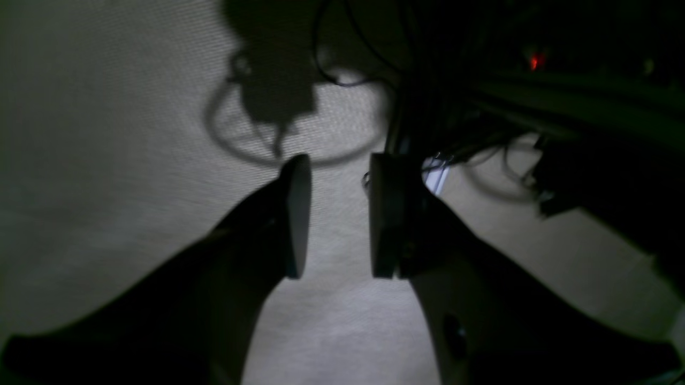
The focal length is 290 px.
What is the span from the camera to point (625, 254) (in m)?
0.886

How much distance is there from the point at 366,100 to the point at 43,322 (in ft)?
3.786

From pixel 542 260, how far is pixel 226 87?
97.9 centimetres

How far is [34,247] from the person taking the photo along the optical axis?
2.459 feet

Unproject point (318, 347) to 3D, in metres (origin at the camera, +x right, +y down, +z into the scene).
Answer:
(-0.096, 0.484, 0.924)

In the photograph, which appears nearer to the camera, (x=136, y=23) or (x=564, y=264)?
(x=136, y=23)

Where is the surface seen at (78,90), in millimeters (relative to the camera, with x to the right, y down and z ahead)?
(-558, -218, 593)

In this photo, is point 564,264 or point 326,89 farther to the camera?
point 564,264

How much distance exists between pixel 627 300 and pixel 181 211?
1405mm

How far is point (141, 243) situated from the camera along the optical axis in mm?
749

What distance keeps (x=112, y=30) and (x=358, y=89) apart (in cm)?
48.8

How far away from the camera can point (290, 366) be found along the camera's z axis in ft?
3.154

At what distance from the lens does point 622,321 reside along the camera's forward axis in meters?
0.993

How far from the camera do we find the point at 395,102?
2.022 feet

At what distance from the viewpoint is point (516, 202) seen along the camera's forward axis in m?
0.793

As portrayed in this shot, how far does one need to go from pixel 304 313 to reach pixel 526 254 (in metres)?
0.685

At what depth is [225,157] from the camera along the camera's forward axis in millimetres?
659

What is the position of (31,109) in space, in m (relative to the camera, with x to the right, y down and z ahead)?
(-0.678, -0.185, 0.607)

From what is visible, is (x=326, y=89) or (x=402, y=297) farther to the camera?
(x=402, y=297)

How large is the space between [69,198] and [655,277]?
171.3 cm

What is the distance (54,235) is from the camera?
73.4 cm
